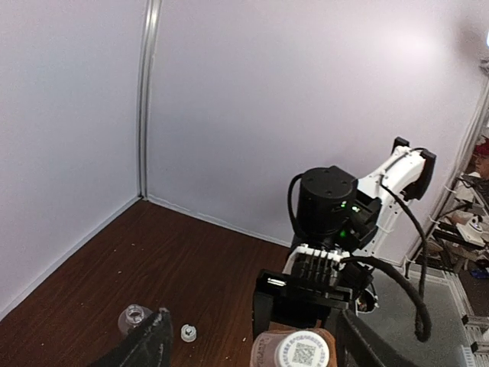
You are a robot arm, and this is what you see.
After rotating the picture half a turn, is the white cap at pixel (x=302, y=349) on the left or right of the bottle at pixel (x=131, y=317)?
Answer:
left
If the aim is to nudge the bottle at pixel (x=131, y=317) so it ends up nearer the white cap at pixel (x=302, y=349), should the gripper contact the bottle at pixel (x=131, y=317) on its right or left side from the camera's perspective?
Answer:
left
Someone says the white cap at pixel (x=302, y=349) is farther from the camera than the bottle at pixel (x=131, y=317). Are they right?
Answer:
no
